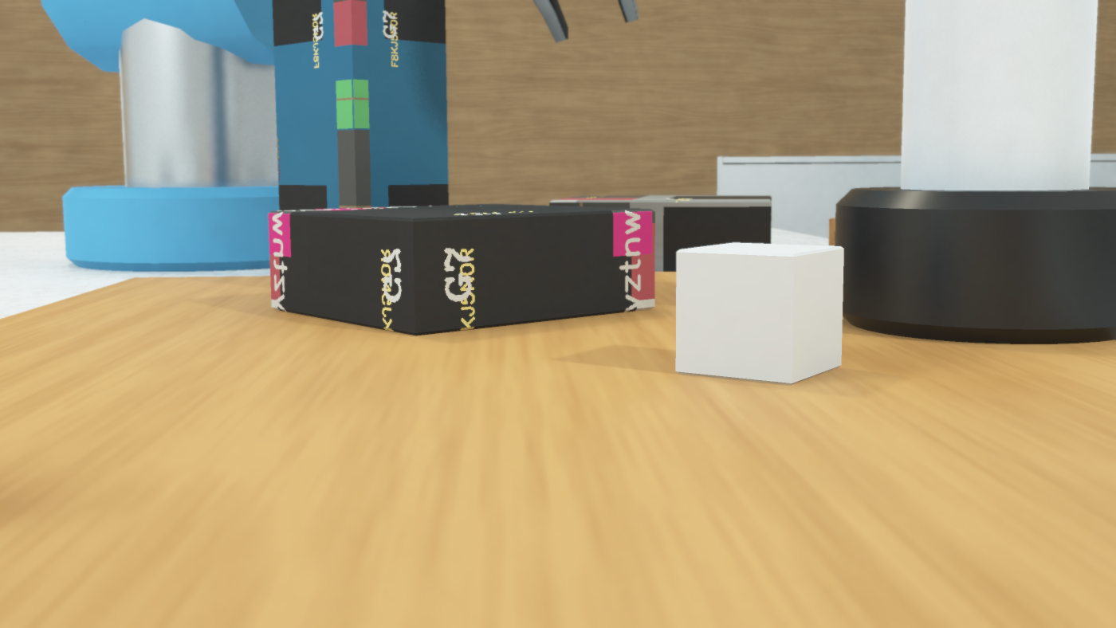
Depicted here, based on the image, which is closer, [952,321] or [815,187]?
[952,321]

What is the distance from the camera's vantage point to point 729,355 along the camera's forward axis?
23.6 centimetres

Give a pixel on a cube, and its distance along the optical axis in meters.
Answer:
[759, 311], 0.232 meters

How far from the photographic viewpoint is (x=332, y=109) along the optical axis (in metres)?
0.389

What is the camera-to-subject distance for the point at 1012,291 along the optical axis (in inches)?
10.85

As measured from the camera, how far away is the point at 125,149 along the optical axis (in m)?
0.551

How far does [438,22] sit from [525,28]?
2437 millimetres

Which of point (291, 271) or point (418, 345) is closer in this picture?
point (418, 345)

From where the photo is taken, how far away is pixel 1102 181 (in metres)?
1.198

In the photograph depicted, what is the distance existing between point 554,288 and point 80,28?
328 millimetres

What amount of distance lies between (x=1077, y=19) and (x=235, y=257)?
34.7cm

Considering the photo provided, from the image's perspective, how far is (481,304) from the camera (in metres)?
0.312

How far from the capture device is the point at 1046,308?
0.903ft

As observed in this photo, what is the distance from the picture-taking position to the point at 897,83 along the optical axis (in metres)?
3.088

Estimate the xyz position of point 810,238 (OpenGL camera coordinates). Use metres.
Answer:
(0.147, 0.044, -0.711)

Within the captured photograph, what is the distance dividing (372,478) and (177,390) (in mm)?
80

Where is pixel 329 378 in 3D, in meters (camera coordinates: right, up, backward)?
(-0.045, -0.013, -0.241)
